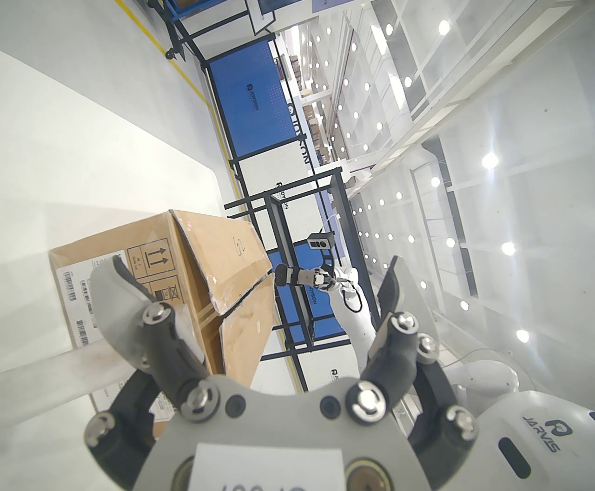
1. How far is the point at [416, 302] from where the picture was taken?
Estimated at 3.8 inches.
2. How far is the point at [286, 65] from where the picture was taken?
Estimated at 122.3 inches.
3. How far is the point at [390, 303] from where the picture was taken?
Estimated at 4.0 inches.
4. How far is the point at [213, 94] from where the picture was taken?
Estimated at 128.2 inches.
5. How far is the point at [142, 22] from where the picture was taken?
Estimated at 71.8 inches.
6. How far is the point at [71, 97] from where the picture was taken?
Estimated at 11.8 inches.
